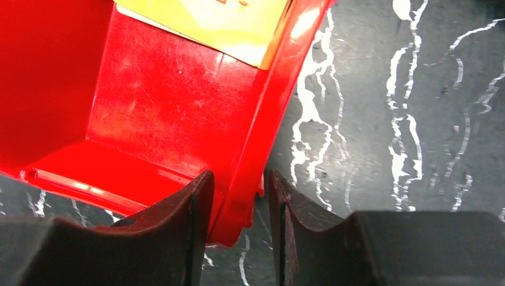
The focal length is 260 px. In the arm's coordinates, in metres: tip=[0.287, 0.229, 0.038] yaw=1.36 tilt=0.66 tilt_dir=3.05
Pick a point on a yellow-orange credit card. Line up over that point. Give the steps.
Yellow-orange credit card: pixel (236, 26)
Spot straight below the gripper: (239, 176)
Offset right in the picture: about -0.003 m
Offset up in the picture: about 0.084 m
Picture right, in the arm's axes = (cos(yaw), sin(yaw)) = (cos(1.36), sin(1.36)) = (0.209, 0.978)
Picture up, in the arm's axes = (-sin(yaw), cos(yaw)) = (-0.978, 0.209)
Move = offset right * picture right + offset up * picture up = -0.003 * (0.209, 0.978) + 0.084 * (-0.978, 0.209) = (-0.083, 0.015) m
New position = tip + move = (0.287, 0.229) + (-0.083, 0.015) = (0.204, 0.244) m
Distance to move = sqrt((-0.083)^2 + 0.015^2) = 0.084 m
Lined up to begin with (within 0.02 m)? 0.084 >= 0.02, so no
